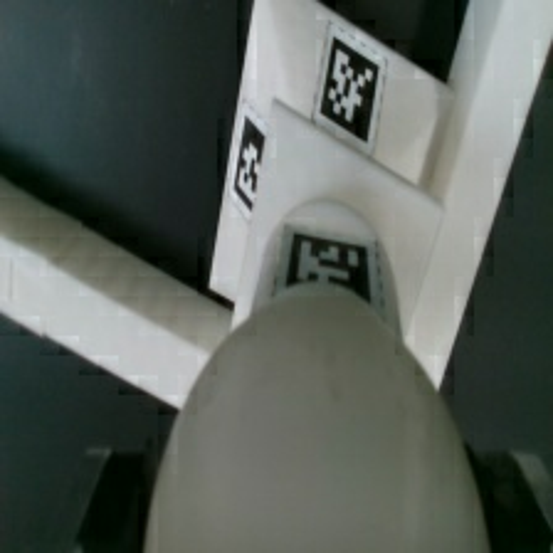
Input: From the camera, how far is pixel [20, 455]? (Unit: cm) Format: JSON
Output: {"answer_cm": 22.5}
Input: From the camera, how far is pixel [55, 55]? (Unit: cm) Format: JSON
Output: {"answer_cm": 17.7}
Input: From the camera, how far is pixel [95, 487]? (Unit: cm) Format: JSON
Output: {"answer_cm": 8.3}
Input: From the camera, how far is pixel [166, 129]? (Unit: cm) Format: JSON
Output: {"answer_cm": 18.2}
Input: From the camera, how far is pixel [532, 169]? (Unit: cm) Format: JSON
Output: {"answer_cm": 17.9}
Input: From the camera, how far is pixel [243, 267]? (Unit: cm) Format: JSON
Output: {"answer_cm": 12.5}
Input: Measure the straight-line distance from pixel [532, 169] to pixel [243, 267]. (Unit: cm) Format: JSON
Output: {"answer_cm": 14.0}
